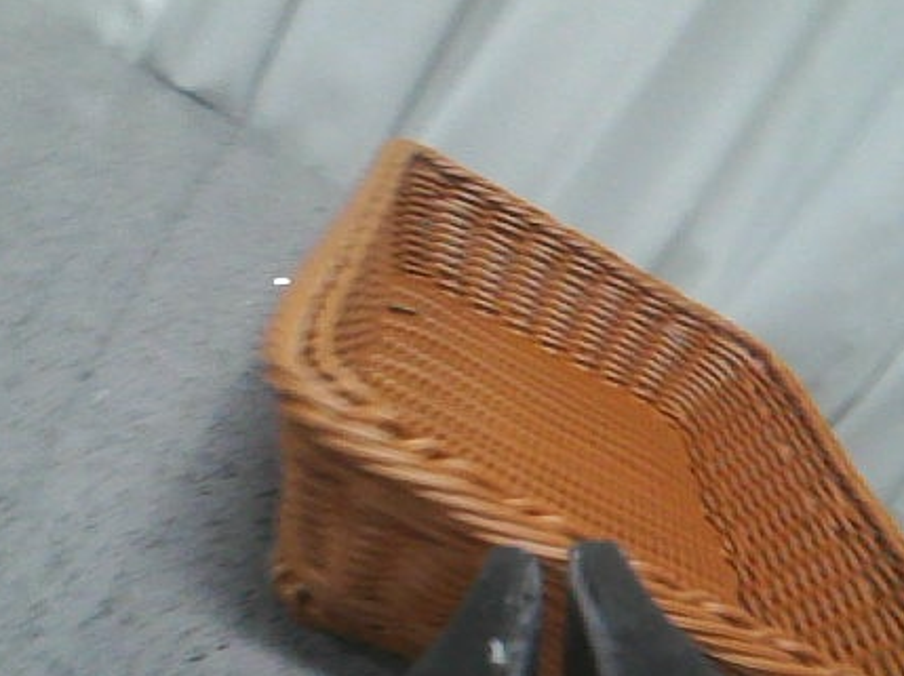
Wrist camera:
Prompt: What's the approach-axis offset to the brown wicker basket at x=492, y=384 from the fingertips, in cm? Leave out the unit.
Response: 33.0

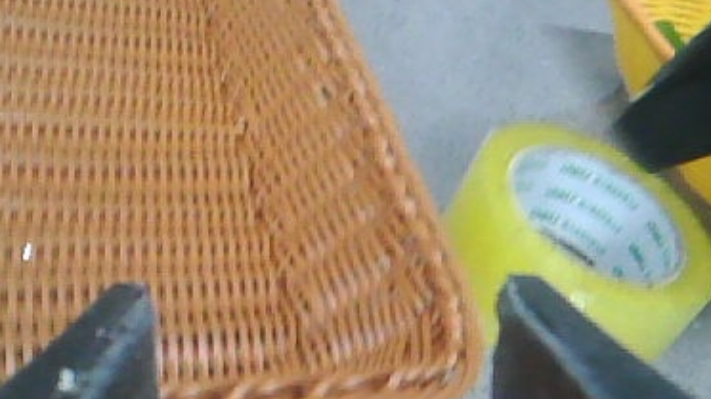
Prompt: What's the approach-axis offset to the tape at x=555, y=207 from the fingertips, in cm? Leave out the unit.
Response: 30.6

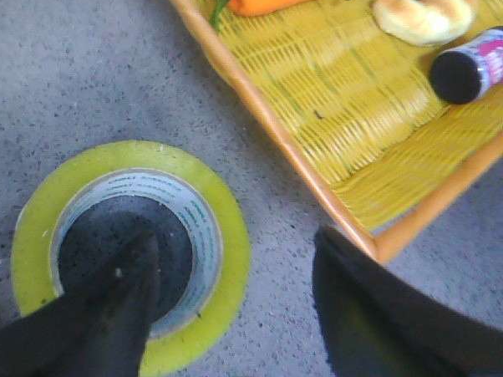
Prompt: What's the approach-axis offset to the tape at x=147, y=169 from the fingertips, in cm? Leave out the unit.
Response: 10.0

